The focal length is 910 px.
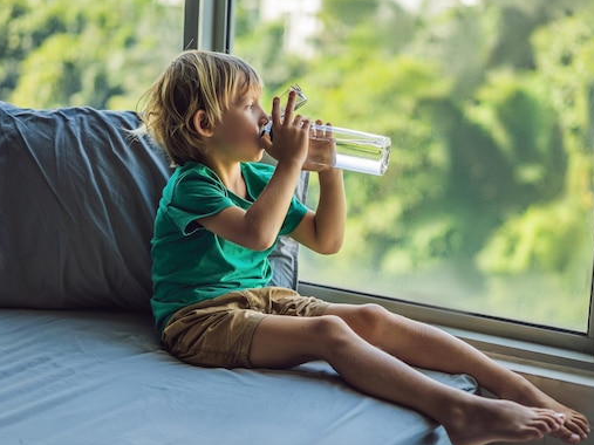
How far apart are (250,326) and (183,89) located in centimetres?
47

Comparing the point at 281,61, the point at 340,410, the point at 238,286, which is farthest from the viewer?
the point at 281,61

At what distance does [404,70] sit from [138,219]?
2.09ft

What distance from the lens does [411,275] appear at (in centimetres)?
197

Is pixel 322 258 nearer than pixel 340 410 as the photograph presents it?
No

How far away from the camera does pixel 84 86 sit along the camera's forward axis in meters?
2.38

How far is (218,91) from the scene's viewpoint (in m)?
1.69

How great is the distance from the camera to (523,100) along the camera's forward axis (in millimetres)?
1792

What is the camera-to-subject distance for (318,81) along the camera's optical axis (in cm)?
203

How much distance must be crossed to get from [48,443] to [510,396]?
2.53 feet

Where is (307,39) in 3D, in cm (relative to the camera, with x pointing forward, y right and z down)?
(204, 2, -41)

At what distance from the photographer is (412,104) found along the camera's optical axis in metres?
1.91

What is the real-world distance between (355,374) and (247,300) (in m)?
0.31

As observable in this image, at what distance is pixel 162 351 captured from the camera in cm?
163

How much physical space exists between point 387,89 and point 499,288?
0.48 m

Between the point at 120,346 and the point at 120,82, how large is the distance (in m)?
0.90

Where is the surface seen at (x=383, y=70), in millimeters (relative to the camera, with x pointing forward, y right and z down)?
(1933, 185, -324)

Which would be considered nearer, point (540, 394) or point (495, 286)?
point (540, 394)

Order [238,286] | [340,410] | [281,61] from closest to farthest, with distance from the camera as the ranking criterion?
[340,410], [238,286], [281,61]

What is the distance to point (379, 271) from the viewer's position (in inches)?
79.1

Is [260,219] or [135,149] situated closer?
[260,219]

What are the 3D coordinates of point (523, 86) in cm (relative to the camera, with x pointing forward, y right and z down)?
(179, 45, -27)

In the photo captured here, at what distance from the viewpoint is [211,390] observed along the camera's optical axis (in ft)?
4.70
